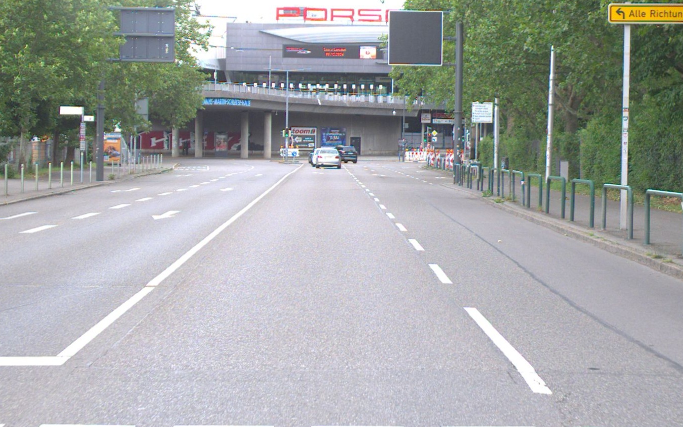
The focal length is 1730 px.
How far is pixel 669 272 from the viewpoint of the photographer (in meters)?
22.6

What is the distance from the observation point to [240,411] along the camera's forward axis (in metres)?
10.0

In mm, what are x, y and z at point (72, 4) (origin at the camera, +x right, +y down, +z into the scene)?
(-10702, -8246, 68765)

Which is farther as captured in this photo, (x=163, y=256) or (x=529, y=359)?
(x=163, y=256)

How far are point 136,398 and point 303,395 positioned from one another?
102 cm

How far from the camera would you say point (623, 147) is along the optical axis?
191 feet

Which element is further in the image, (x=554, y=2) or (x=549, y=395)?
(x=554, y=2)

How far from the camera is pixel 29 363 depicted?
1208cm

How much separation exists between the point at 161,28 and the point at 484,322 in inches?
2465

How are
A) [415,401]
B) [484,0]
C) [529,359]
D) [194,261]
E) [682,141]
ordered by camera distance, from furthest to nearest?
1. [484,0]
2. [682,141]
3. [194,261]
4. [529,359]
5. [415,401]

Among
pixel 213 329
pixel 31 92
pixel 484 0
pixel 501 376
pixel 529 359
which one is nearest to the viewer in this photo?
pixel 501 376

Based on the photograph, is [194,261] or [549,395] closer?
[549,395]

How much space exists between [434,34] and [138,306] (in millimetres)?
60556

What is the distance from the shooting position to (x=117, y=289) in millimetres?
18240

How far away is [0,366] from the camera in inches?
470

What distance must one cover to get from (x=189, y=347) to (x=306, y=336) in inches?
53.5

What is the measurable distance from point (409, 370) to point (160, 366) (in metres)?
1.71

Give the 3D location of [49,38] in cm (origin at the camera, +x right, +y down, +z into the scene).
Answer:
(-1281, -765, 7589)

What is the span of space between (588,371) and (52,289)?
26.0 feet

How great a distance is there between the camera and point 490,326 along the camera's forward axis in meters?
15.1

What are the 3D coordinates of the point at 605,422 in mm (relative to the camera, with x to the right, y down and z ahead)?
(1496, 1175, 9822)

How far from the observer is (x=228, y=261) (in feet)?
74.2

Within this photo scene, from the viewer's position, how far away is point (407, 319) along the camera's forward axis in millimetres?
15515
